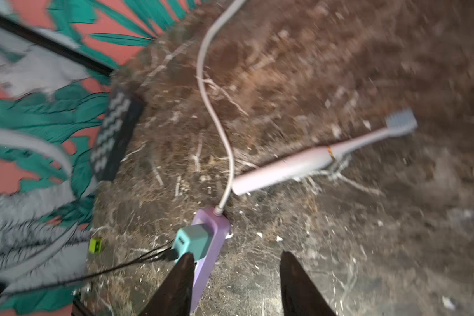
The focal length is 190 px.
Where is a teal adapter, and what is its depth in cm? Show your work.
Position in the image: (193, 236)
Opposite edges: (173, 243), (210, 242)
Apparent span = sqrt((210 - 173)^2 + (243 - 242)^2) = 37 px
Actual span ≈ 4.9 cm
Distance = focal length * actual span / apparent span = 190 * 4.9 / 37 = 25.2 cm
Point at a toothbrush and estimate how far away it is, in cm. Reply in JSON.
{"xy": [314, 158], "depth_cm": 21.5}
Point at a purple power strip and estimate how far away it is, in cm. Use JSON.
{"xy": [217, 222], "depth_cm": 27.5}
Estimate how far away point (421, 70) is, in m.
0.187
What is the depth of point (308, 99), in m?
0.249
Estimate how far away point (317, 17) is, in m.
0.259
